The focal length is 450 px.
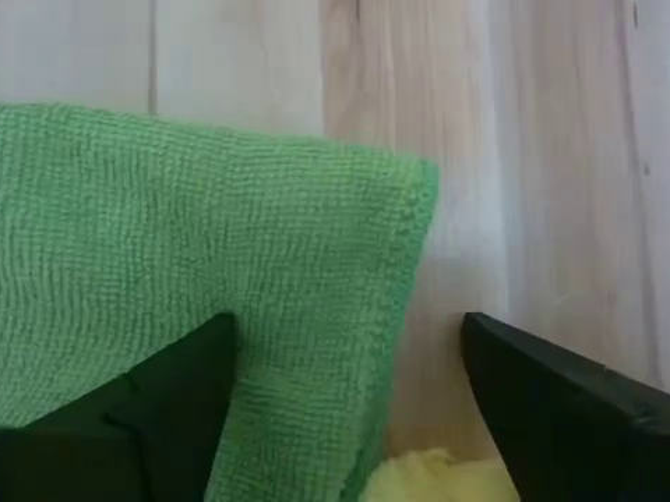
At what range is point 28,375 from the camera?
9.7 cm

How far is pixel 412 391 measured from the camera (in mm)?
104

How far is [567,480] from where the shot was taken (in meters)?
0.073

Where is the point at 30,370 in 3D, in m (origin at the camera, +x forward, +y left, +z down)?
(0.097, 0.069, 0.027)

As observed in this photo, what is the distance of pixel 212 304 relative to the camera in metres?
0.100

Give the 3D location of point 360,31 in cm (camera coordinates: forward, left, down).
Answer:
(10.5, -0.6, -5.1)

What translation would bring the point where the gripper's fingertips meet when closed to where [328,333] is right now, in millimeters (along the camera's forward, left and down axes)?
(-11, 5, -1)

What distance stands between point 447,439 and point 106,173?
9.8 cm

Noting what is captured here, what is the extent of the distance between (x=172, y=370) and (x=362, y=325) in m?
0.042

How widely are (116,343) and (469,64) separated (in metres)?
0.102

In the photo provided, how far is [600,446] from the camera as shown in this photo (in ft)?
0.216

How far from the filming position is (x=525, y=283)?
105mm

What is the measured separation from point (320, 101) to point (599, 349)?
0.277 ft

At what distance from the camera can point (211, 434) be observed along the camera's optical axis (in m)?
0.086

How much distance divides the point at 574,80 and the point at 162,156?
94mm

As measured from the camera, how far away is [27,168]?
0.097 m

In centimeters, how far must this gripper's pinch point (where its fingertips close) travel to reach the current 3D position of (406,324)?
1.4

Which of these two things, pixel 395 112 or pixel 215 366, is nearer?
pixel 215 366

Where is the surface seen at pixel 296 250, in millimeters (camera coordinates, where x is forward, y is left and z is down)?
(98, 8, 0)

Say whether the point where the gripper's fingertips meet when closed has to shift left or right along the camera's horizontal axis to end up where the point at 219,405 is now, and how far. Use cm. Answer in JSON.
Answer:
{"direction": "left", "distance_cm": 2.7}

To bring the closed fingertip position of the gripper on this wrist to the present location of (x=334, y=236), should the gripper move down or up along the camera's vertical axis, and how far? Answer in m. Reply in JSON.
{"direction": "up", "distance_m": 0.022}

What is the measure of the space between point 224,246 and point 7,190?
0.168 ft

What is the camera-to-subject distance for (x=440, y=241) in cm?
10.5

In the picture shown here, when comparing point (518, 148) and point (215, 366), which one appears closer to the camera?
point (215, 366)
